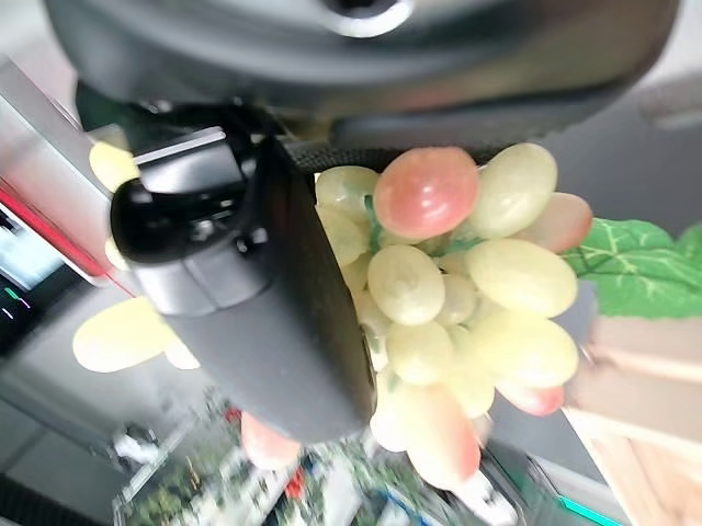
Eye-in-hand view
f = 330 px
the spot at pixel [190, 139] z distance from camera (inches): 1.9
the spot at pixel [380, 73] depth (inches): 1.6
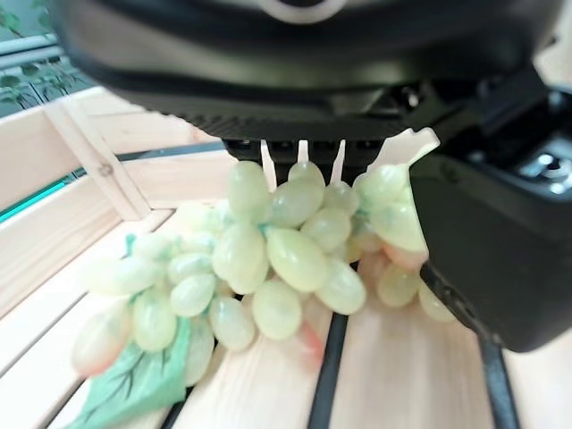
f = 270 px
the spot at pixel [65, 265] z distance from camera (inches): 10.4
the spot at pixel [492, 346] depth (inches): 5.1
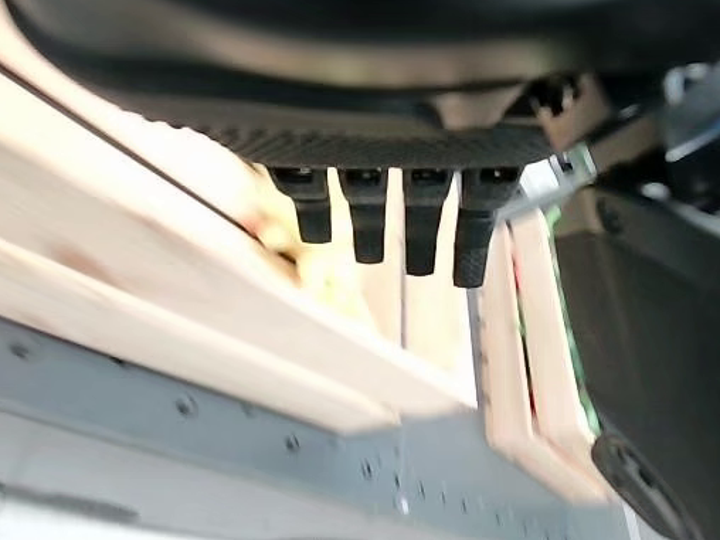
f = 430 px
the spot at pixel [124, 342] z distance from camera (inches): 9.8
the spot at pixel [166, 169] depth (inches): 11.7
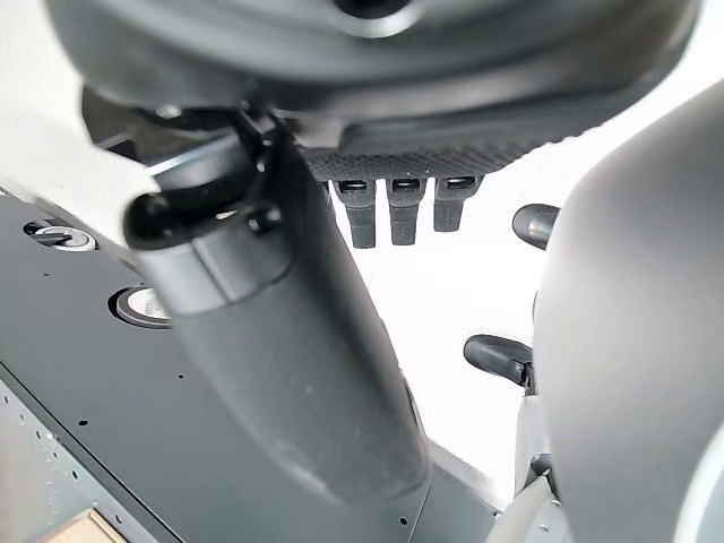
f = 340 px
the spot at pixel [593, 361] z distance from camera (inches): 4.6
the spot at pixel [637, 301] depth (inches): 4.4
